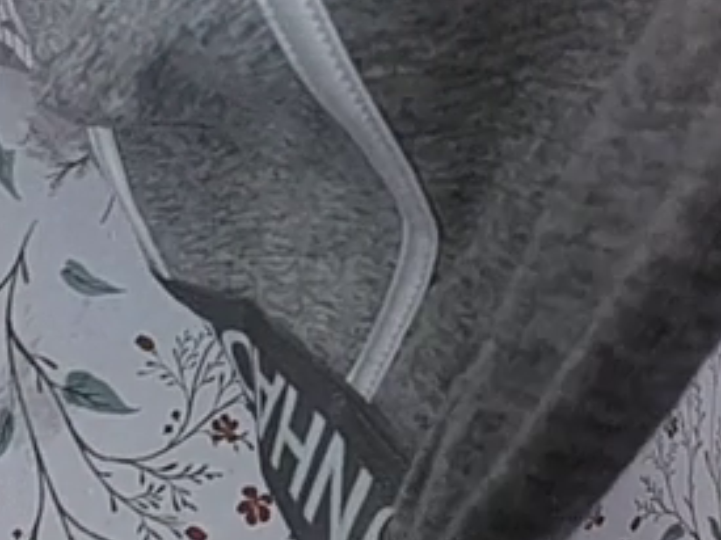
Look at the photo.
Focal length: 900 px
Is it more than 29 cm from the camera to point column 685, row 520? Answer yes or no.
yes
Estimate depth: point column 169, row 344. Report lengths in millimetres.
363 mm
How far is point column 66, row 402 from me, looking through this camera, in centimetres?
33.9 cm
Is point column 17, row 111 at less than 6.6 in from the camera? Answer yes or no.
no
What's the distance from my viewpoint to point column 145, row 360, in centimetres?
35.7 cm
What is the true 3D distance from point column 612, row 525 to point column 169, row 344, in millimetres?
273 mm
